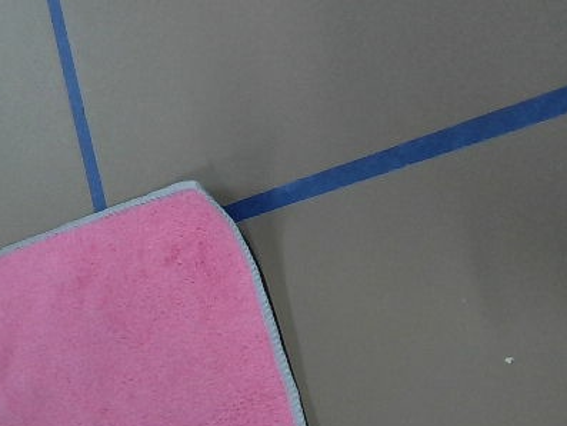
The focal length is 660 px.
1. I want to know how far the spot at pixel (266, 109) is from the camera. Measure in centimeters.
Looks like 32.2cm.
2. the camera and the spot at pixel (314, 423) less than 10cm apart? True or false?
false
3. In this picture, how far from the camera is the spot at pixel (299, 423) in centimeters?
I'd say 31.5cm.
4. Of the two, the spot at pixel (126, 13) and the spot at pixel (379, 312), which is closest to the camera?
The spot at pixel (379, 312), I think.
